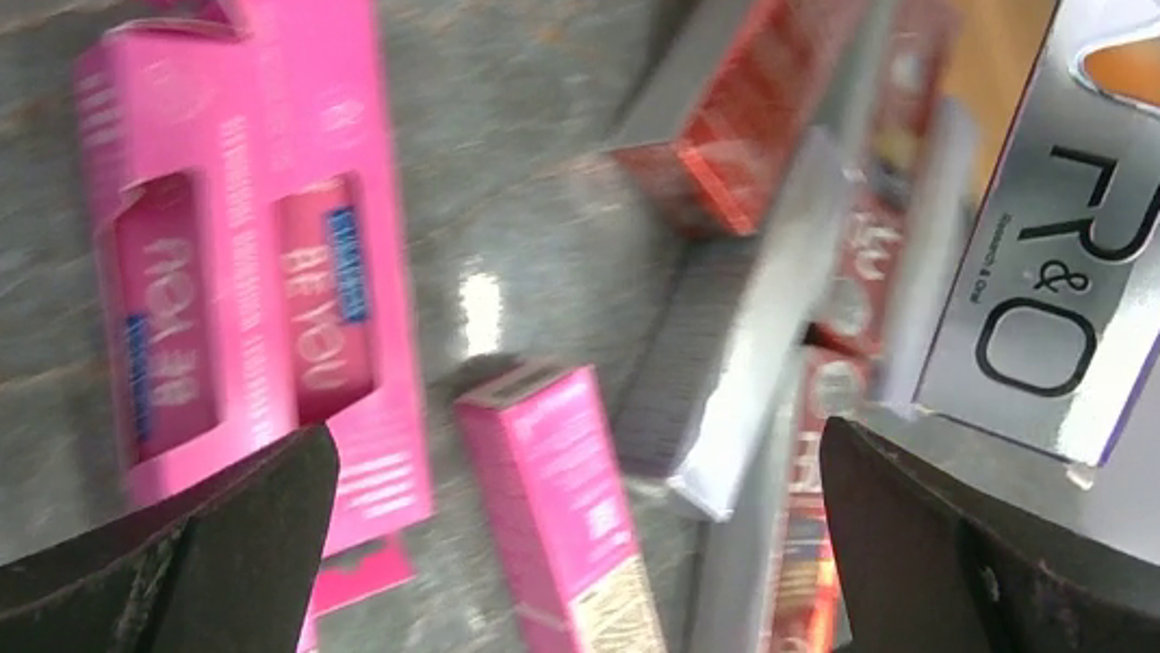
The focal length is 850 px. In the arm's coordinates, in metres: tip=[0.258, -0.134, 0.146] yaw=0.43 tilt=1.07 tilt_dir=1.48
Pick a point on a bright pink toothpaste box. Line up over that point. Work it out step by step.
Bright pink toothpaste box: pixel (241, 178)
Going straight down, the gripper lands at: (307, 401)
Offset right in the image ≈ -0.023 m
Offset up in the image ≈ 0.056 m
Image right, in the arm's axes = (cos(yaw), sin(yaw)) = (cos(0.43), sin(0.43)) = (0.909, 0.417)
Image up, in the arm's axes = (-sin(yaw), cos(yaw)) = (-0.417, 0.909)
Move = offset right × image right + offset up × image up = -0.023 × (0.909, 0.417) + 0.056 × (-0.417, 0.909) = (-0.044, 0.041) m
Target = tip + move = (0.258, -0.134) + (-0.044, 0.041) = (0.214, -0.093) m
Distance to move = √((-0.044)² + 0.041²) = 0.060 m
Lined up to begin with (within 0.02 m)? 0.060 ≥ 0.02, so no
